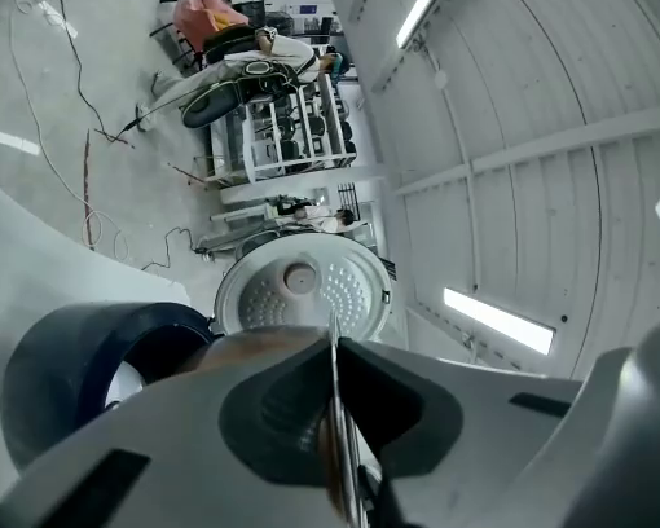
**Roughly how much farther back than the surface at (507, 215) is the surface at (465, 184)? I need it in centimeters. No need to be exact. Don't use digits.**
thirty-six centimetres

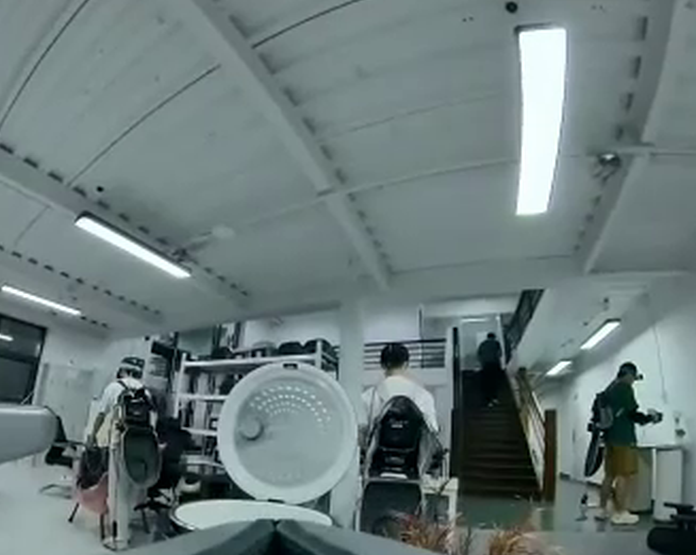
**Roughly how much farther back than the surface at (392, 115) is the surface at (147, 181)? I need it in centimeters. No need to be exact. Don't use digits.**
thirty-two centimetres

